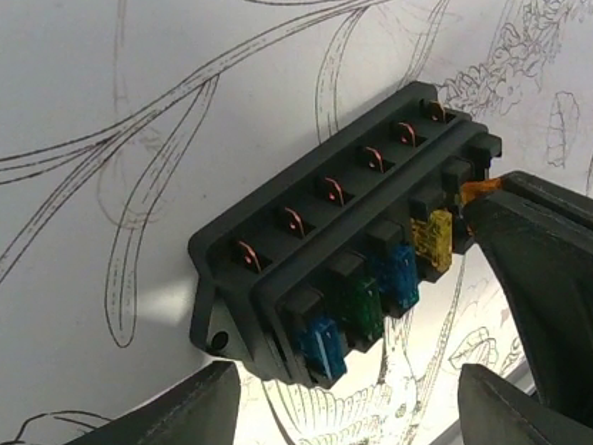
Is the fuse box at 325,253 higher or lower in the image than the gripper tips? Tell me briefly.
The fuse box at 325,253 is higher in the image.
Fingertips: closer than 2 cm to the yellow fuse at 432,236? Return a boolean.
false
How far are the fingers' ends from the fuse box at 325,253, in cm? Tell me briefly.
I estimate 3.4 cm.
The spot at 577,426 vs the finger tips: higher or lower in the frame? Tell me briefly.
The spot at 577,426 is lower in the frame.
